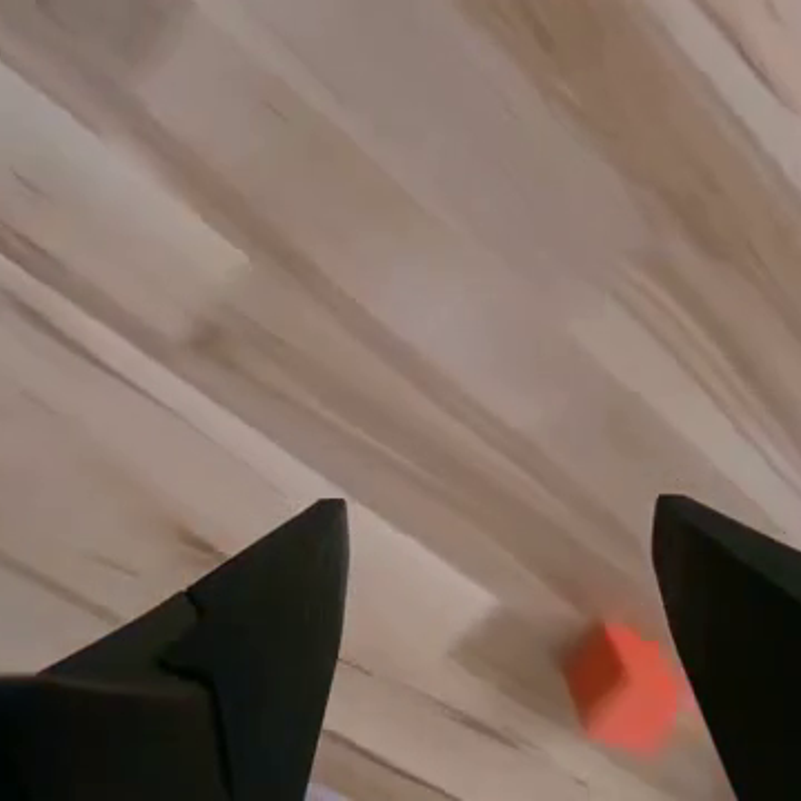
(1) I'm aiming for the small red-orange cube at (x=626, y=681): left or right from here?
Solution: right
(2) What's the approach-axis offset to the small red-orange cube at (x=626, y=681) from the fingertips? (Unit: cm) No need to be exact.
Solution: 10
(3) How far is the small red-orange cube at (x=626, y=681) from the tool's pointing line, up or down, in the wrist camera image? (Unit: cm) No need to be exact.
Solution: down: 12
